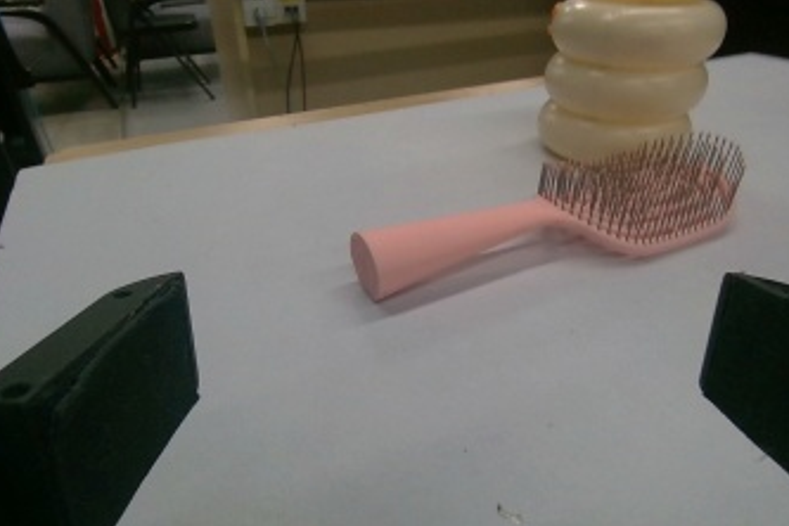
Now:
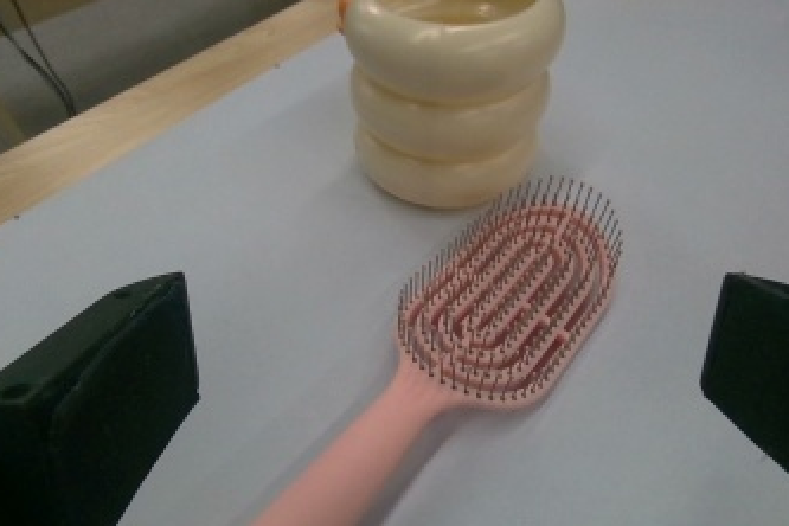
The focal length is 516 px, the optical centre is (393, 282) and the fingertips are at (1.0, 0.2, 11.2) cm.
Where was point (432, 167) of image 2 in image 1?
[595, 126]
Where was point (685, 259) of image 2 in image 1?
out of view
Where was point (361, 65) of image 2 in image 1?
[560, 46]
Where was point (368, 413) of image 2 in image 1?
[498, 207]
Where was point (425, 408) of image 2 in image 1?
[541, 215]
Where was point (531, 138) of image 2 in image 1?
[684, 122]
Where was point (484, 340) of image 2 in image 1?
[604, 211]
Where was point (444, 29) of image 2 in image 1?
[626, 11]
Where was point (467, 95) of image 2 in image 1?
[634, 59]
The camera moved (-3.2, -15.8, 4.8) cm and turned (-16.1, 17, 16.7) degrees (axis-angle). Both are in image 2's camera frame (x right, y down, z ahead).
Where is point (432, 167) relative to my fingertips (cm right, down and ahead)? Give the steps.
Same point in image 1: (595, 126)
Lens distortion: small
Corrected for the turn = (595, 126) rotated by (16.1, -17, -16.7) degrees = (372, -72)
Disparity in y = -72 − 167 = -239 px
Pixels from centre = -72 − 282 = -354 px
Depth = (focal length × move down − pixels from centre × move ahead) ÷ disparity = (516 × (-15.8) − (-354) × 4.8) ÷ (-239) = (-8152.8 − (-1699.2)) ÷ (-239) = -6453.6 ÷ (-239) = 27.0 cm
Right of the camera = (x − centre x) × depth ÷ focal length = (432 − 393) × 27.0 ÷ 516 = 2.0 cm
Down from the camera = (y − centre y) × depth ÷ focal length = (167 − 282) × 27.0 ÷ 516 = -6.0 cm
Offset = (right, down, depth) − fingertips = (2.0, -6.0, 27.0) − (1.0, 0.2, 11.2) = (1.0, -6.2, 15.8) cm
Would the fingertips close on that exact spot? no
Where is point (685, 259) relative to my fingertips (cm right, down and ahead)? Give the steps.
Same point in image 1: out of view, so can't triangulate
Depth by eye ≈ 26.1 cm
Right of the camera = (x − centre x) × depth ÷ focal length = (685 − 393) × 26.1 ÷ 516 = 14.8 cm
Down from the camera = (y − centre y) × depth ÷ focal length = (259 − 282) × 26.1 ÷ 516 = -1.2 cm
Offset = (right, down, depth) − fingertips = (14.8, -1.2, 26.1) − (1.0, 0.2, 11.2) = (13.8, -1.4, 14.9) cm
Would the fingertips close on that exact spot? no
